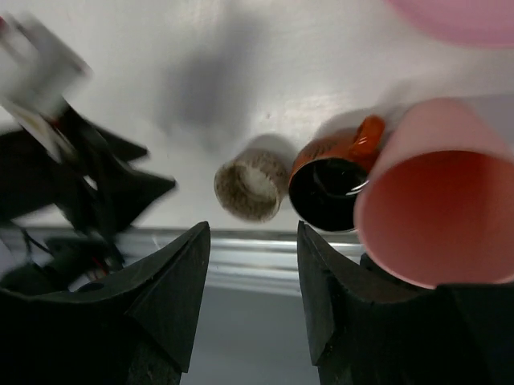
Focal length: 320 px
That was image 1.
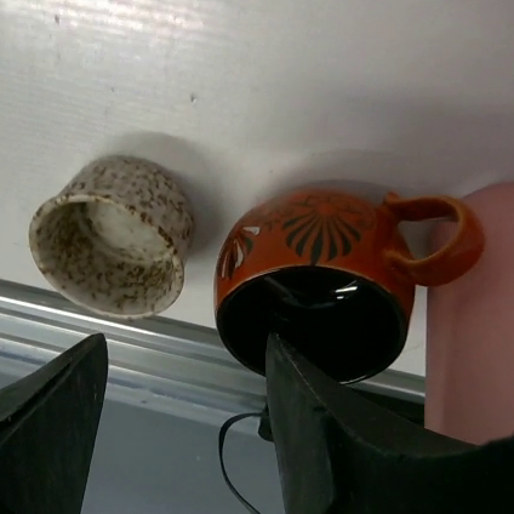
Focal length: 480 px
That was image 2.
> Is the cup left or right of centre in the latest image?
left
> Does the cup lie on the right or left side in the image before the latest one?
right
